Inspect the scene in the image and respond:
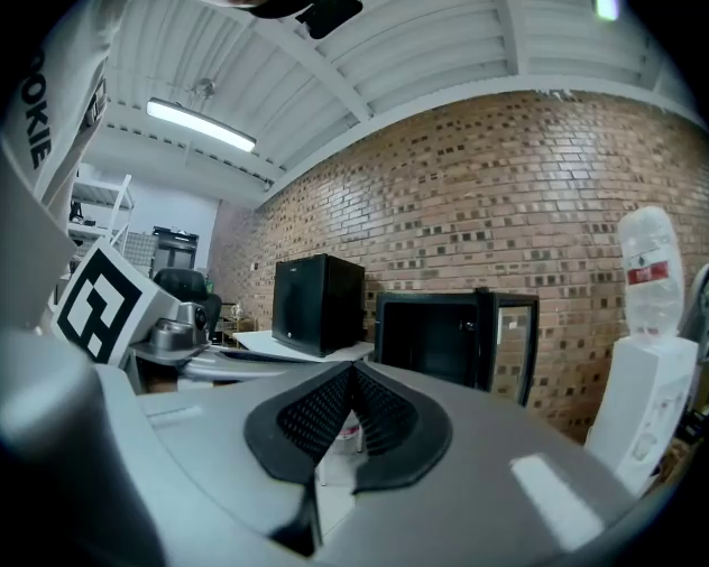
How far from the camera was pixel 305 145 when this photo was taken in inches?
65.71

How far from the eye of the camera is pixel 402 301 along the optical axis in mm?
552

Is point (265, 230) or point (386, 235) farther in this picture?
point (265, 230)

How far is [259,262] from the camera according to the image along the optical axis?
2030mm

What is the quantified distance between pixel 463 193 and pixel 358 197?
2.322 ft

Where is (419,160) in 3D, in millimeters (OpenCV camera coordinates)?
(412, -782, 896)

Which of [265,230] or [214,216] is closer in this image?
[265,230]

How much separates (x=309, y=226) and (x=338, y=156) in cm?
73.1

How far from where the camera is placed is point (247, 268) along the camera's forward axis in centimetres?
229.5

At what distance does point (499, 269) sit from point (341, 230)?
3.345 ft

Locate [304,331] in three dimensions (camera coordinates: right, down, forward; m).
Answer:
(-0.227, 0.217, 0.740)

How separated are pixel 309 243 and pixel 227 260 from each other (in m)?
2.928

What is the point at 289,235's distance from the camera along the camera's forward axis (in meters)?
1.644

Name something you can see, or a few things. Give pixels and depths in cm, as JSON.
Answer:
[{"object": "fridge", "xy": [438, 335], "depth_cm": 72.5}]

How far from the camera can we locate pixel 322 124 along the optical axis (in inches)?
55.02

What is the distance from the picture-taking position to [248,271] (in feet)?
7.400

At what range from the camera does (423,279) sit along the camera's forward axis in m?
0.853

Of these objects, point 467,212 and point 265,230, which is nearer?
point 467,212
